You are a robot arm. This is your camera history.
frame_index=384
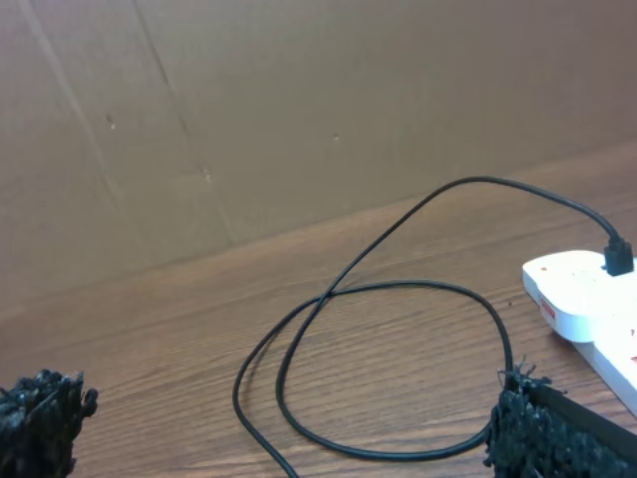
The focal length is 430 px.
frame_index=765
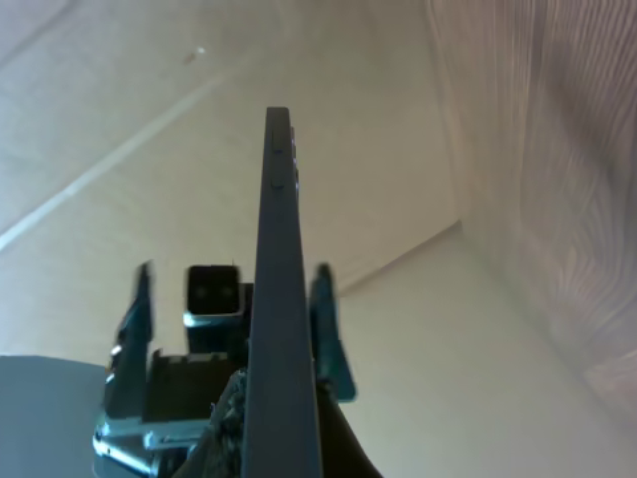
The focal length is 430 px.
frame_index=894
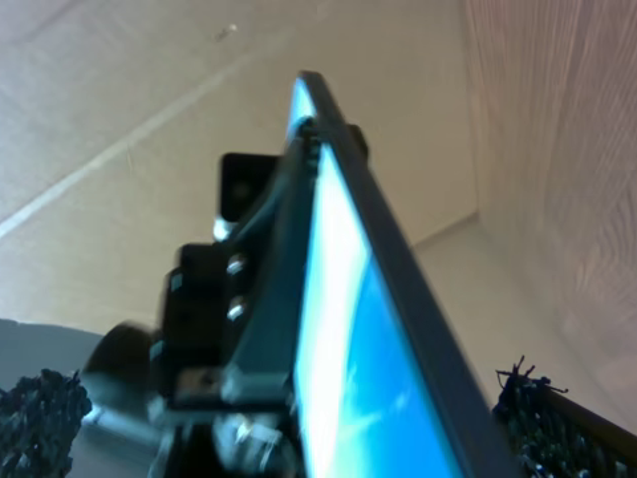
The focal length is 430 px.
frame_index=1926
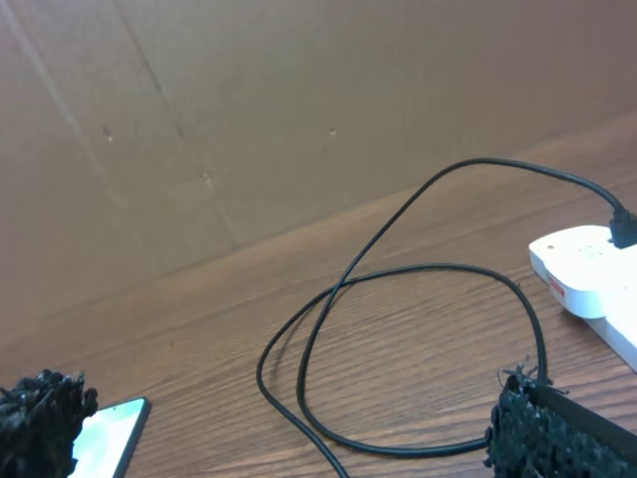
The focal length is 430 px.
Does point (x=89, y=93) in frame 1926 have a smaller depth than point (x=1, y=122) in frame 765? No
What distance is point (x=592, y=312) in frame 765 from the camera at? 22.6 inches
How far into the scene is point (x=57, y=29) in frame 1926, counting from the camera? 20.6 inches
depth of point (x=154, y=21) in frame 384 20.8 inches
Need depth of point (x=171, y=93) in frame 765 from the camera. 16.6 inches
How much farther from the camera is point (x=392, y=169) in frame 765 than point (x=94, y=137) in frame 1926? 5.0 inches
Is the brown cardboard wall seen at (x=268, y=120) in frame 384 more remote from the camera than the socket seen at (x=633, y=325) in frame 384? Yes
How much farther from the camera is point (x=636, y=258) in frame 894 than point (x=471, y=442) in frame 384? 6.5 inches
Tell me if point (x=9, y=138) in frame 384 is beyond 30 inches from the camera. No
